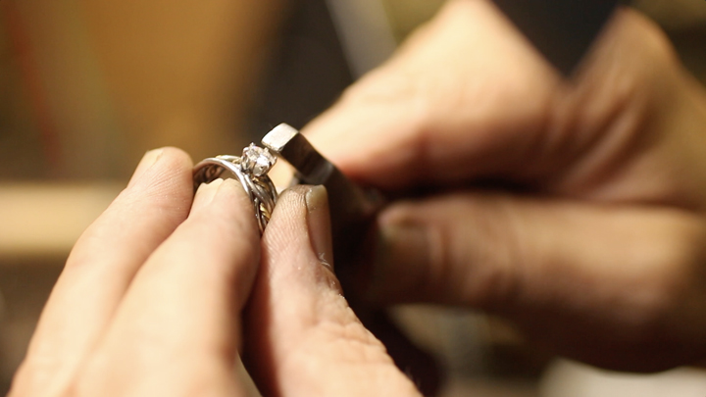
<question>need distance the diamond ring near (x=246, y=176) to the metal tool near (x=336, y=184)
Give it in centimeters. Answer in a sentence.</question>
<answer>As the crow flies, the diamond ring near (x=246, y=176) to the metal tool near (x=336, y=184) is 2.4 centimetres.</answer>
